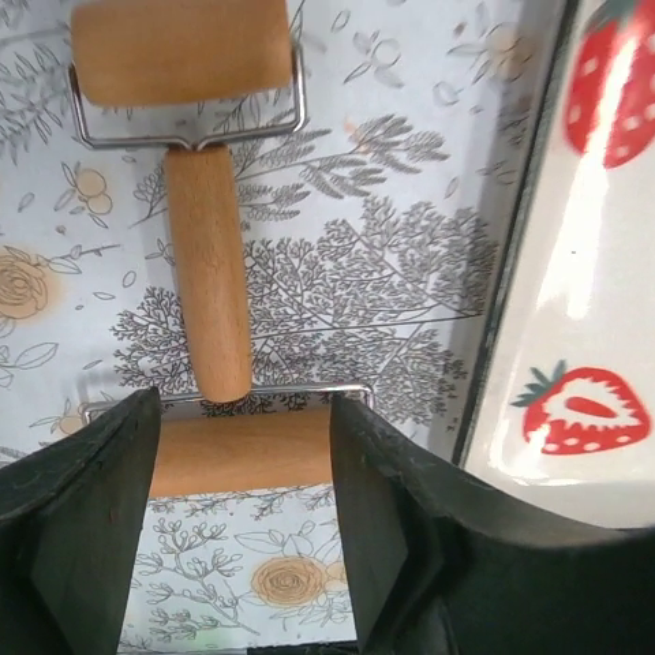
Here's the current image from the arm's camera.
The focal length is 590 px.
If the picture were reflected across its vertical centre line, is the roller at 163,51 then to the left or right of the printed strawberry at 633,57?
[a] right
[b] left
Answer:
a
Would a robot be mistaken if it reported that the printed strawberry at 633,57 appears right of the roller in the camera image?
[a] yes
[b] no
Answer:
b
